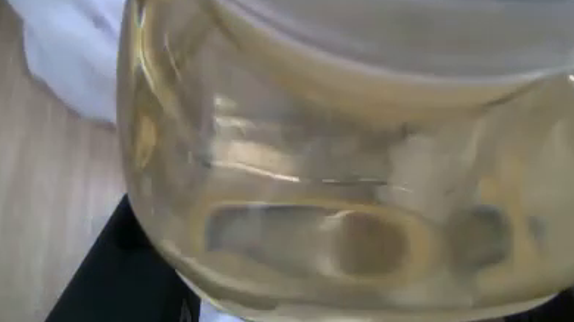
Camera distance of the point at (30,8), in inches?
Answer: approx. 10 inches
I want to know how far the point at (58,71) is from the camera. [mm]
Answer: approx. 265 millimeters
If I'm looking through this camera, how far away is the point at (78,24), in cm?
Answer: approx. 26 centimeters
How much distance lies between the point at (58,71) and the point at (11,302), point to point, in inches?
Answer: approx. 5 inches
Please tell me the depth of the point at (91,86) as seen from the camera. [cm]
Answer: approx. 27 centimeters
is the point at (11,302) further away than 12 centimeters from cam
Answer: yes
